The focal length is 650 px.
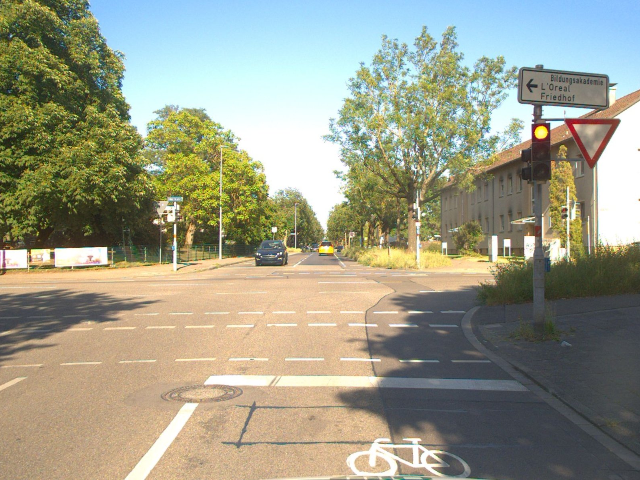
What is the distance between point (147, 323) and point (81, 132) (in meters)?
23.5

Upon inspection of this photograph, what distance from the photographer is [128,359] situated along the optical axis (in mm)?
8319

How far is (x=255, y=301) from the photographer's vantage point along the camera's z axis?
15821mm

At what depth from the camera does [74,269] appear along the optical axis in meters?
31.5

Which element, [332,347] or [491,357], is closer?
[491,357]

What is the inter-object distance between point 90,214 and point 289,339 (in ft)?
81.6

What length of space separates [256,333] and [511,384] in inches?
185

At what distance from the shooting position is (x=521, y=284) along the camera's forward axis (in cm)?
1432

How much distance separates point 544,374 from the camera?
7213mm

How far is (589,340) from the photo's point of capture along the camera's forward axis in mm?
8970

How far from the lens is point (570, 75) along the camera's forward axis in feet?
31.5

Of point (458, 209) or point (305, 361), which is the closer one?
point (305, 361)

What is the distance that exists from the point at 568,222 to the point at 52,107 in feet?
84.3

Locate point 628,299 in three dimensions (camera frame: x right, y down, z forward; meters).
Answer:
(5.99, 1.10, 12.32)

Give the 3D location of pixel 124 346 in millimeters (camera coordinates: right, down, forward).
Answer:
(-2815, 1456, 9425)

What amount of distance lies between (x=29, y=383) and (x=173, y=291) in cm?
1264

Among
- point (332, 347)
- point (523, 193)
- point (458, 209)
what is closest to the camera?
point (332, 347)

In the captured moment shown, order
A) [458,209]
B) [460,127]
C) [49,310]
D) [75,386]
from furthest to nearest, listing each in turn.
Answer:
1. [458,209]
2. [460,127]
3. [49,310]
4. [75,386]

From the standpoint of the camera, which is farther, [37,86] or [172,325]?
[37,86]

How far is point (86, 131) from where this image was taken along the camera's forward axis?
30.8 m

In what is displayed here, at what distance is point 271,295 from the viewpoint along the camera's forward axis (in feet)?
57.8

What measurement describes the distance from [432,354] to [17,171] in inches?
1094

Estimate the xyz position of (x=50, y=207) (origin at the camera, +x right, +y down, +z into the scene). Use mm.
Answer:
(-12139, -1379, 29635)
